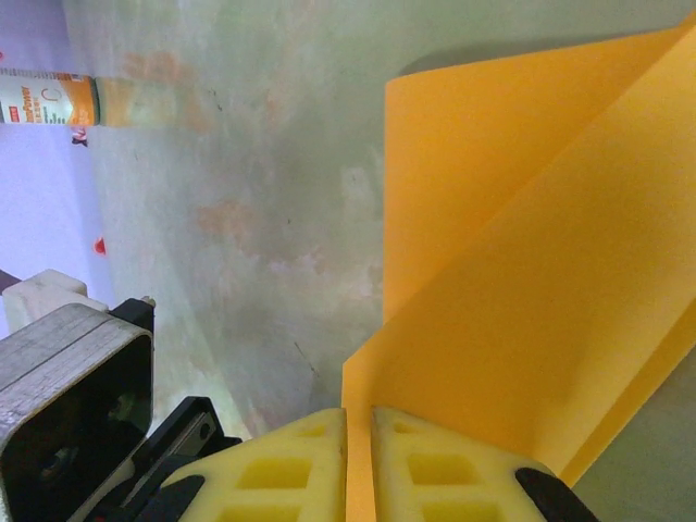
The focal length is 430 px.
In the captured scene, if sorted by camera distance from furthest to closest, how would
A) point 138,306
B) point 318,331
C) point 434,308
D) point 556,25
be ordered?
point 318,331
point 138,306
point 434,308
point 556,25

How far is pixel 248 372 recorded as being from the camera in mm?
207

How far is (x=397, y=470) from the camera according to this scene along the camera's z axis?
0.06 metres

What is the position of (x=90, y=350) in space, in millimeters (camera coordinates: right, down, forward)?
(-61, 21, 98)

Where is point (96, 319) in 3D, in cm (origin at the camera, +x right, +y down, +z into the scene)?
(-6.5, 1.5, 10.7)

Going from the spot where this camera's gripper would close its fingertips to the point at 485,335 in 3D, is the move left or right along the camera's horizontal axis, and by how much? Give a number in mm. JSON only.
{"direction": "right", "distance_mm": 26}

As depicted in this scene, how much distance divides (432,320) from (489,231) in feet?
0.08

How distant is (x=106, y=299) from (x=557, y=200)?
0.73 meters

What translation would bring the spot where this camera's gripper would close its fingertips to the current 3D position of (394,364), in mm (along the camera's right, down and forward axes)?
(8, -13, 3)

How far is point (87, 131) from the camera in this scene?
1.875 feet

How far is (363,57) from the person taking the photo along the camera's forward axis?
108mm

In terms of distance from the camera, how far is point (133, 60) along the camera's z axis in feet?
0.99

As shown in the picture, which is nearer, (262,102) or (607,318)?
(607,318)

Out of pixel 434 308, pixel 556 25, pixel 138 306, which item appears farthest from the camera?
pixel 138 306

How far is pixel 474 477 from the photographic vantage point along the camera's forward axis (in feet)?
0.22

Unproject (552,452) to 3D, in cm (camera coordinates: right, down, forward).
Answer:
(3.8, 3.6, 8.0)

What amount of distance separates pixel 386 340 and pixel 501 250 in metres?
0.03

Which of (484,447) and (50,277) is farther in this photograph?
(50,277)

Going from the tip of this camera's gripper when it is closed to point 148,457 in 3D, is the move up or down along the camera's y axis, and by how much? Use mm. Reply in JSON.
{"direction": "down", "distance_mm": 32}

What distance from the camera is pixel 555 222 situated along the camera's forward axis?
73 mm

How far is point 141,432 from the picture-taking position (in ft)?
0.42

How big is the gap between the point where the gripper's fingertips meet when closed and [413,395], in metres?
0.01

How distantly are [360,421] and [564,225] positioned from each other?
0.06m

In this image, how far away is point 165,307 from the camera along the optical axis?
0.33m

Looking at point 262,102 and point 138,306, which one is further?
point 262,102

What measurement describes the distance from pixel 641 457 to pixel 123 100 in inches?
15.96
